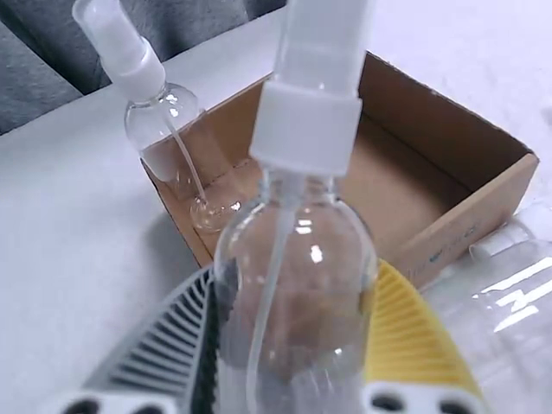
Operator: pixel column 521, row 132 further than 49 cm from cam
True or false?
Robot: False
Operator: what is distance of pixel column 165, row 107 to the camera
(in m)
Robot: The depth is 0.185 m.
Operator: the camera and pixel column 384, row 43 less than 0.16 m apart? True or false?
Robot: False
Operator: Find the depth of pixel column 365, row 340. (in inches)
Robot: About 3.8 in.
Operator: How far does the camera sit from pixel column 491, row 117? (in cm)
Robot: About 28.4 cm.
